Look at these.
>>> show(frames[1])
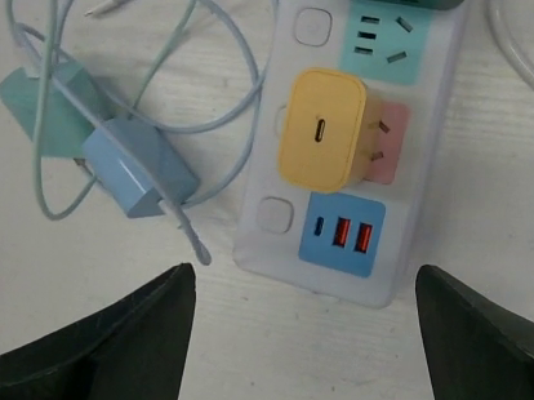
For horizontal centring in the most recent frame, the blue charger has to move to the right.
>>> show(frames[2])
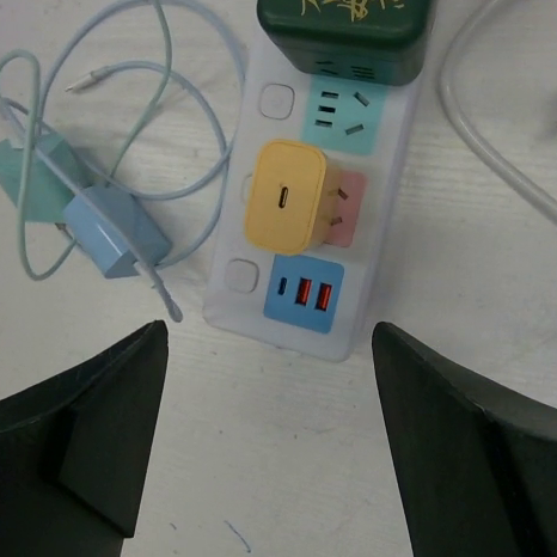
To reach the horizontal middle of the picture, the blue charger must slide right.
